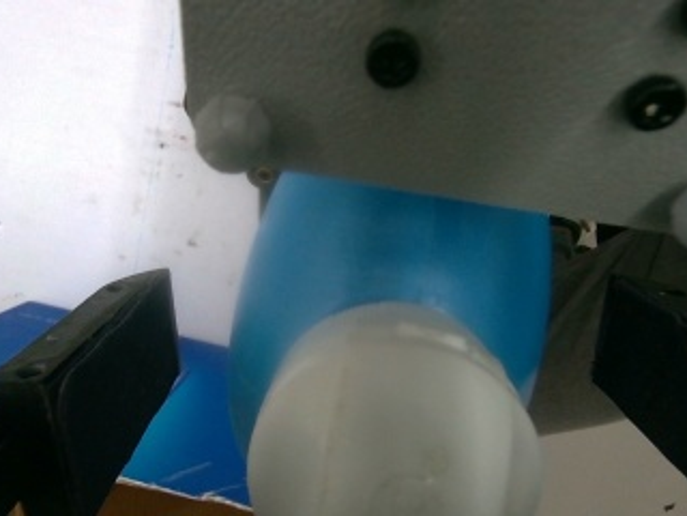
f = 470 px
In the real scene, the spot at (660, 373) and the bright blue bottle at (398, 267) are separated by 5.9 centimetres, point to point.
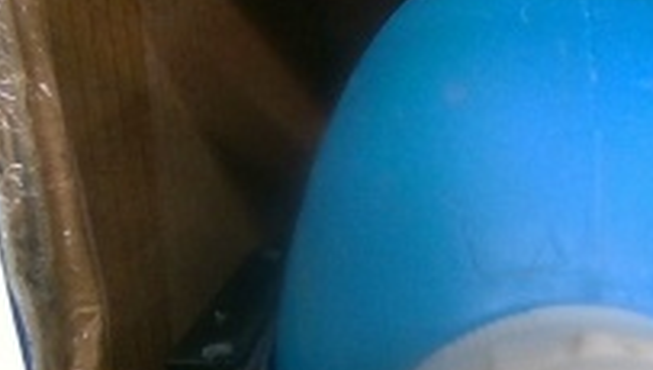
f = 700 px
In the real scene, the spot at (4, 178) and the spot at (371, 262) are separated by 3.5 centimetres, point to point.
